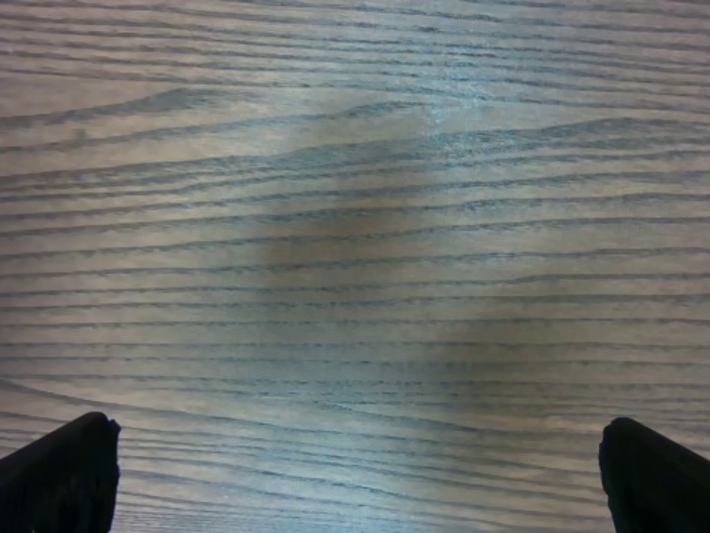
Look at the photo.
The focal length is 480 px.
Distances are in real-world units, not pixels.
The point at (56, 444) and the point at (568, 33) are 18.6 cm apart.
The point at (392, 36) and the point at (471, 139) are 4.6 cm apart.
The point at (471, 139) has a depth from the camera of 17.2 cm.
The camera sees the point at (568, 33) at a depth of 16.3 cm.
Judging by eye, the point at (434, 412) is 19.5 cm from the camera.
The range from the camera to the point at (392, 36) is 16.7 cm.
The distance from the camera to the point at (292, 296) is 18.8 cm.
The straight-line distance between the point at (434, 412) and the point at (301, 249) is 8.5 cm.
